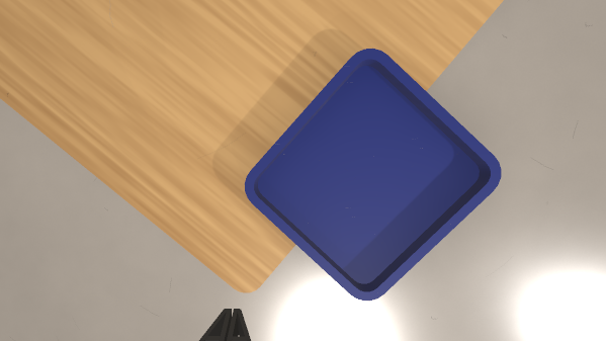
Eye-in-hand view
Question: How far do the fingertips need to slide left or right to match up with the tray at (371,175) (inches)?
Answer: right by 3.0

Question: To aim at the point at (94,116), where should the TCP go, across and up or down (inches)?
Answer: left by 4.2, then up by 2.2

Question: Work out how far the tray at (371,175) is from the camera's viewpoint. [inches] Just the number.
Answer: 8.6

Question: Tell me which way, left or right, the TCP should go for the point at (497,84).
Answer: right

Question: How far apart sideways are the gripper tips and the point at (71,210), and in what direction (inches)?
Answer: left by 5.1

